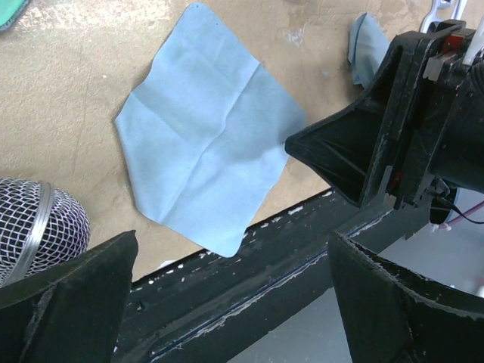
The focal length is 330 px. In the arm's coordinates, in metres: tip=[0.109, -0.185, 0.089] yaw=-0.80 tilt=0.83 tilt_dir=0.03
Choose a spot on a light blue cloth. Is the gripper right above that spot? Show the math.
Light blue cloth: at (207, 120)
Where the gripper would land: (161, 194)
Error right in the picture ≈ 0.037 m
Error up in the picture ≈ 0.045 m
Picture right, in the arm's axes = (cos(yaw), sin(yaw)) = (cos(-0.80), sin(-0.80)) = (0.697, -0.717)
Picture up, in the arm's axes = (-sin(yaw), cos(yaw)) = (0.717, 0.697)
Move = error right · picture right + error up · picture up = 0.037 · (0.697, -0.717) + 0.045 · (0.717, 0.697) = (0.058, 0.005) m
Target = tip + move = (0.109, -0.185) + (0.058, 0.005) = (0.167, -0.180) m
Length of the move = √(0.058² + 0.005²) = 0.058 m
Lined up (within 0.02 m)? 0.058 ≥ 0.02, so no
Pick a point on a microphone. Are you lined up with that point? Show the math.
Microphone: at (7, 228)
Where the gripper would land: (161, 194)
Error right in the picture ≈ -0.081 m
Error up in the picture ≈ 0.012 m (as if seen from straight overhead; perspective puts the point's pixel below the landing spot)
Picture right, in the arm's axes = (cos(yaw), sin(yaw)) = (cos(-0.80), sin(-0.80)) = (0.697, -0.717)
Picture up, in the arm's axes = (-sin(yaw), cos(yaw)) = (0.717, 0.697)
Move = error right · picture right + error up · picture up = -0.081 · (0.697, -0.717) + 0.012 · (0.717, 0.697) = (-0.048, 0.066) m
Target = tip + move = (0.109, -0.185) + (-0.048, 0.066) = (0.061, -0.119) m
Length of the move = √((-0.048)² + 0.066²) = 0.082 m
Lined up (within 0.02 m)? 0.082 ≥ 0.02, so no
